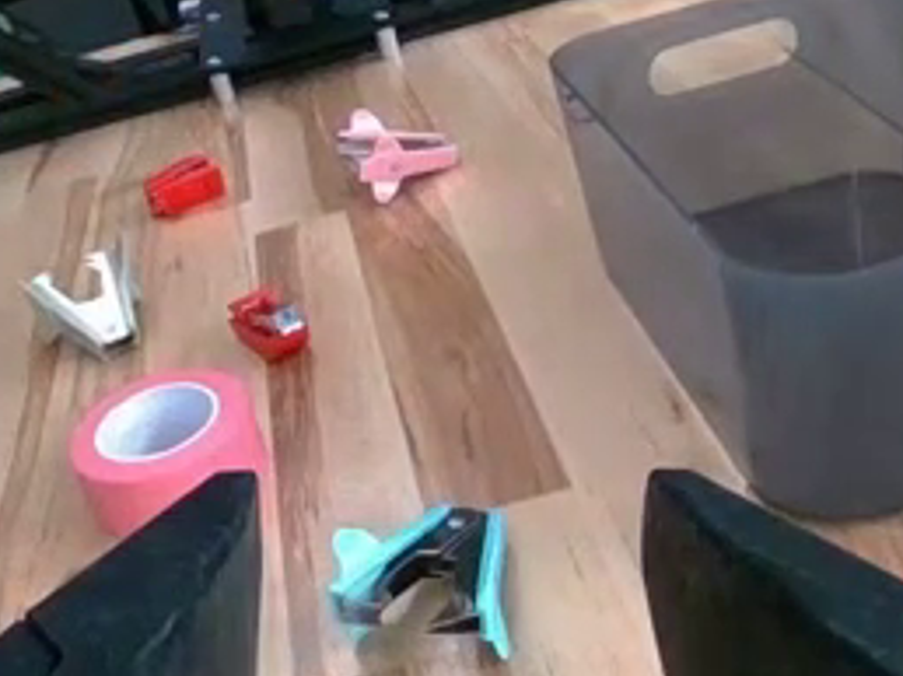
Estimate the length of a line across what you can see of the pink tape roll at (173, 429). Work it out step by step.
Actual size ≈ 5.7 cm
Edges: (82, 478), (250, 409)
Size in pixels = √((250 − 82)² + (478 − 409)²) = 182 px
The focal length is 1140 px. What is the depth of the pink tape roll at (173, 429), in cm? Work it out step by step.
Distance from the camera = focal length × actual size ÷ size in pixels = 1140 × 5.7 ÷ 182 = 35.7 cm
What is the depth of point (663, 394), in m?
0.362
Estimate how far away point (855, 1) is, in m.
0.416
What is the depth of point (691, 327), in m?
0.321
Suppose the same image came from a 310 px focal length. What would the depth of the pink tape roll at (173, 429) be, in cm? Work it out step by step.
Distance from the camera = focal length × actual size ÷ size in pixels = 310 × 5.7 ÷ 182 = 9.7 cm
